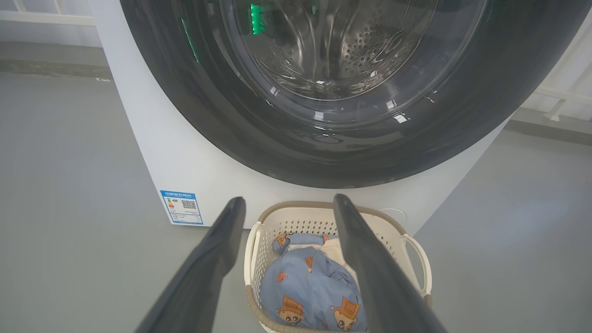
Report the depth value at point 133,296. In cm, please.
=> about 41.9 centimetres
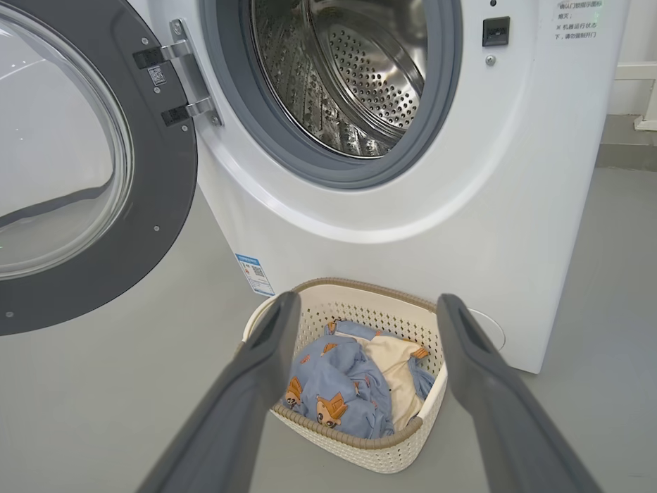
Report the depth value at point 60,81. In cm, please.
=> about 39.8 centimetres
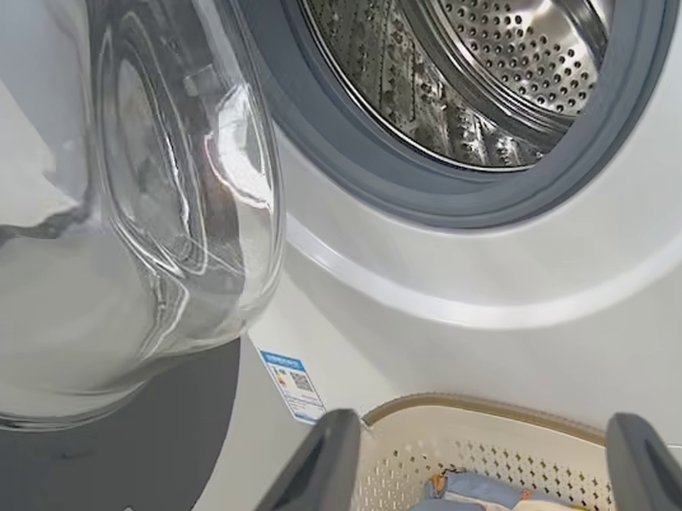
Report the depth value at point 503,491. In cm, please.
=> about 51.6 centimetres
